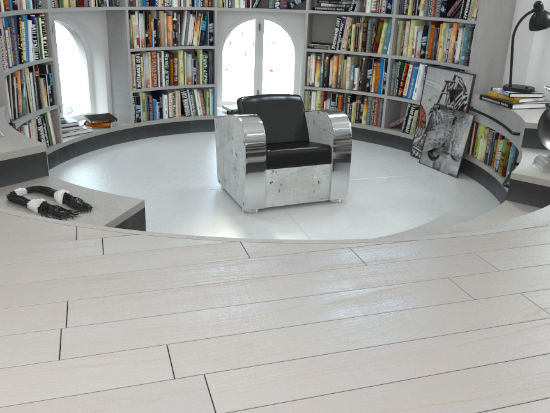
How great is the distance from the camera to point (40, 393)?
118cm

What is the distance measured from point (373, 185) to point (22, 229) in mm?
3197

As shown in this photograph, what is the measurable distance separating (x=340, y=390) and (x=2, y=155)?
2.24 metres

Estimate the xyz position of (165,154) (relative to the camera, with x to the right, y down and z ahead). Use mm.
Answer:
(-1021, -487, 5259)

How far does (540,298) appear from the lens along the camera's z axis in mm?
1635

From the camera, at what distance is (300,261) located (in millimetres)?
1791

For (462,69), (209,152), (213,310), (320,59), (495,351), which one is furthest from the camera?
(320,59)

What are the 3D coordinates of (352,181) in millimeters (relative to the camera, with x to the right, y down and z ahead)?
(640, -205, 4706)

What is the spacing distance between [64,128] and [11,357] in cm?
414

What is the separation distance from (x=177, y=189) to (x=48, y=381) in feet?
10.5

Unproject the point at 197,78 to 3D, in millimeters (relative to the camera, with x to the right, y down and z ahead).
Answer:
(-817, -1336, 5893)

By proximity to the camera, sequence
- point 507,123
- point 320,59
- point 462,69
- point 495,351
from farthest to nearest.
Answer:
point 320,59, point 462,69, point 507,123, point 495,351

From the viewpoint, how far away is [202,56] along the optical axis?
19.2 feet

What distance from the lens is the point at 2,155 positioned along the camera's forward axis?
2.77 metres

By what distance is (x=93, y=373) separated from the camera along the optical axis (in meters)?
1.25

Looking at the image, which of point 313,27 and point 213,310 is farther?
point 313,27

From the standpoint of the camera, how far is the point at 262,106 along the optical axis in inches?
169

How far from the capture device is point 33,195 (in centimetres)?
271

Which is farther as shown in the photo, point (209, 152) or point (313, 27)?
point (313, 27)

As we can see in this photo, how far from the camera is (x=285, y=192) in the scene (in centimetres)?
401

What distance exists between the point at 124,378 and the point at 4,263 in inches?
27.7

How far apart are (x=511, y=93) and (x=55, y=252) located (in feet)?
12.0
